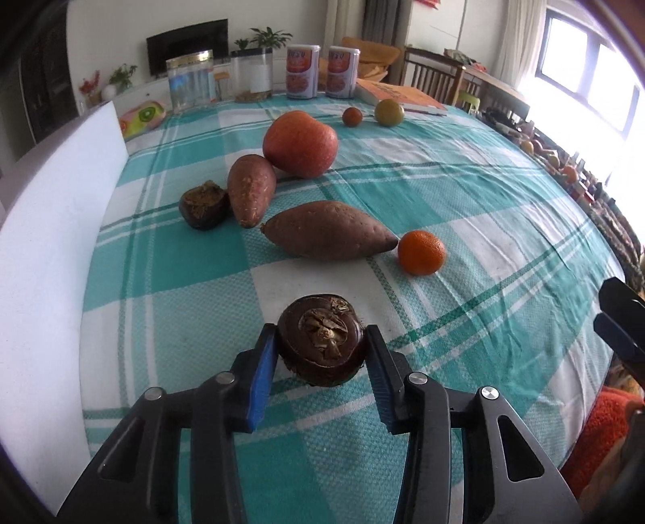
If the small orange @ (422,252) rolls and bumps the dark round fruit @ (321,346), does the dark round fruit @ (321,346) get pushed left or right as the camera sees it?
Left

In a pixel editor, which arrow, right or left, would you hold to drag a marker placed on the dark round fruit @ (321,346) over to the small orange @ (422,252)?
Right

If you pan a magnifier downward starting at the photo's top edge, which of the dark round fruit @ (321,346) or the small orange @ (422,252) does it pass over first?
The small orange

